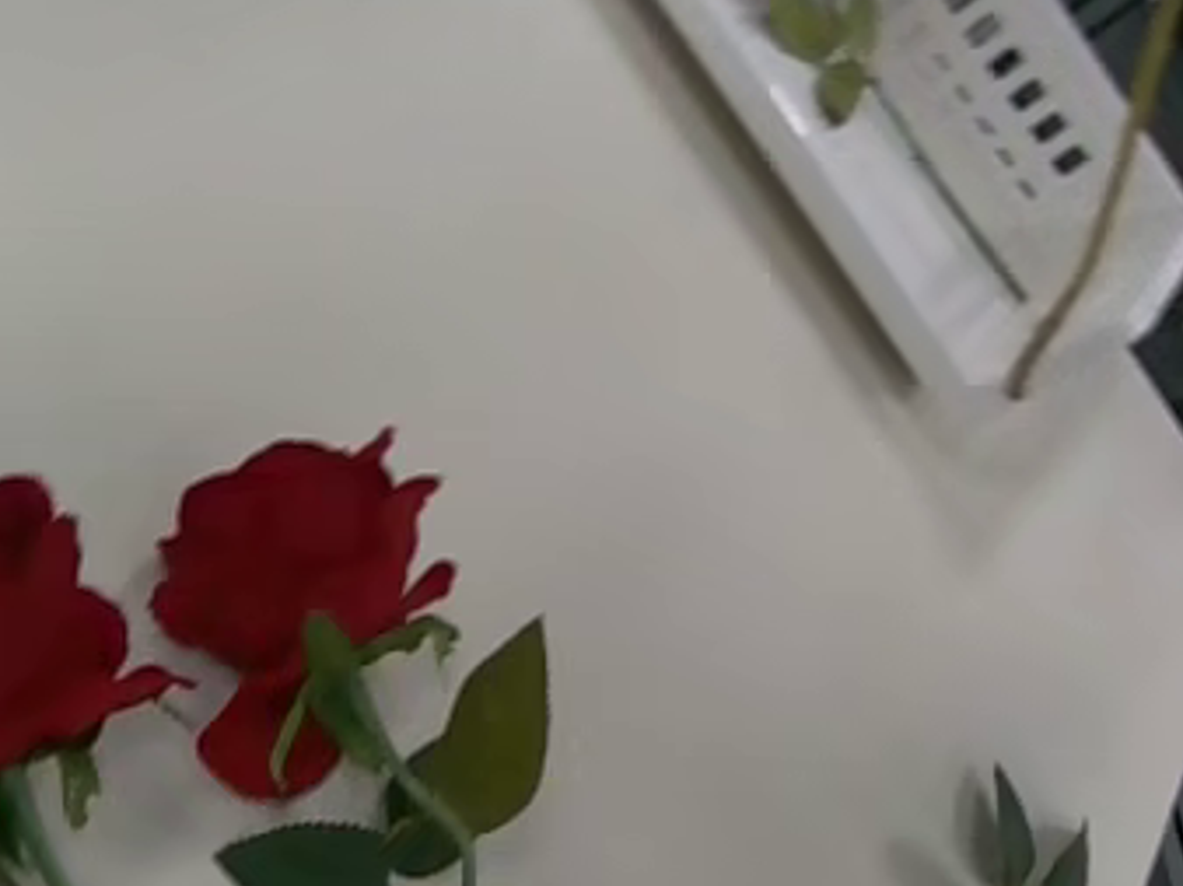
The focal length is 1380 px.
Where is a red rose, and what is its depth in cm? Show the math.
Pixel: (243, 565)
Edge pixels: (195, 647), (449, 567)
Size in the image = sqrt((449 - 195)^2 + (647 - 567)^2) = 266 px
True size: about 7.8 cm
Depth = focal length * true size / size in the image = 1380 * 7.8 / 266 = 40.5 cm
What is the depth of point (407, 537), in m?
0.392
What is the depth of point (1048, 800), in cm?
68.1
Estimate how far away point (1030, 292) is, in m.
0.897
